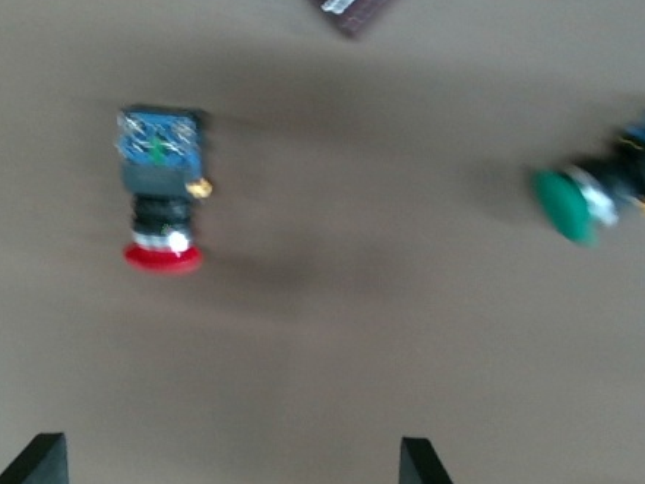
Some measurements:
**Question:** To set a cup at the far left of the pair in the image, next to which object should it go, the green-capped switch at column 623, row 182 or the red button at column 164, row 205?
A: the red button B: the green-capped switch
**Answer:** A

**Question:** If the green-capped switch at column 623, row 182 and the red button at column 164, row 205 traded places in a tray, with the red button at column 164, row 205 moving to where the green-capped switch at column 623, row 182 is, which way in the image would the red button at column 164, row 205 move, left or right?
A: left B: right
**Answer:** B

